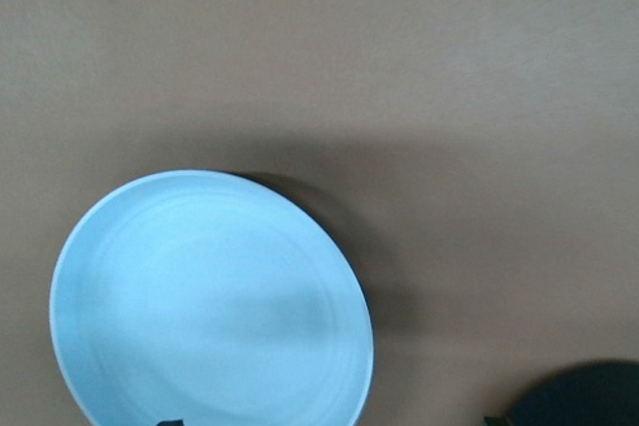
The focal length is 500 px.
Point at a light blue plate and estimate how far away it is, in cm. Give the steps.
Position in the image: (207, 308)
Edge pixels: (60, 256), (364, 400)
Size in pixels = sqrt((364 - 60)**2 + (400 - 256)**2) = 336 px
Physical size ~ 19.8 cm
Distance from the camera = focal length * physical size / size in pixels = 500 * 19.8 / 336 = 29.5 cm
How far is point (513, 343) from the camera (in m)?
0.299
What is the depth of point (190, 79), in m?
0.284
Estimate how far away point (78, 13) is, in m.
0.282
